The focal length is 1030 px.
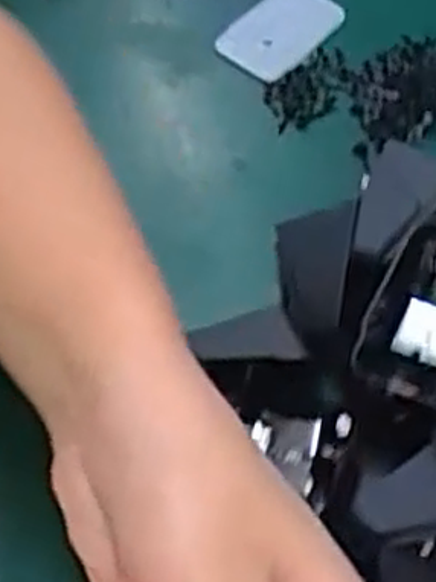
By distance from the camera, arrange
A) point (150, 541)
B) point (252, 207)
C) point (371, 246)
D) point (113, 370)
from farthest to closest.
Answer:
point (252, 207), point (371, 246), point (113, 370), point (150, 541)

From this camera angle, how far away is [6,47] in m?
0.357

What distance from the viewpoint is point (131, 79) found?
551 millimetres

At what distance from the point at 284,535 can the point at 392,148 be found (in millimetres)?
277

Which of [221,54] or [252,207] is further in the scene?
[221,54]

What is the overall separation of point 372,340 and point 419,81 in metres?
0.181

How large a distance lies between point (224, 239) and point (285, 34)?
0.137 meters

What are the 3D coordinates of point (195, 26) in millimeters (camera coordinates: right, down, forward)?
(-12, -148, 566)

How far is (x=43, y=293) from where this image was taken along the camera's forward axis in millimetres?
280

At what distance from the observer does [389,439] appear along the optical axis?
404 mm

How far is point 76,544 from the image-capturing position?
10.62 inches

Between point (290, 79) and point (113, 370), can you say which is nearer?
point (113, 370)

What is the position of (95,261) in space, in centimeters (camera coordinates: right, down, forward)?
(-3.4, -0.8, 28.4)

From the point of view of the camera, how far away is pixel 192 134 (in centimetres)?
52.6

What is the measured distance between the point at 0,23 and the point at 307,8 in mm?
241

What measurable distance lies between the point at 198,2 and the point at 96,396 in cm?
37.3

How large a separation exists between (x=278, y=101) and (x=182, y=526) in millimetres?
339

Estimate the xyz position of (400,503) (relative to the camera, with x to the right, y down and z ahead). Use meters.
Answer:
(0.064, 0.074, 0.378)

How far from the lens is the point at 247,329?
1.375ft

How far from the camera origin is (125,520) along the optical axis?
0.245 meters

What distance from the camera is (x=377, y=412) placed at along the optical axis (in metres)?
0.402

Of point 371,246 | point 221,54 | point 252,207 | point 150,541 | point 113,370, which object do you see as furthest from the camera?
point 221,54
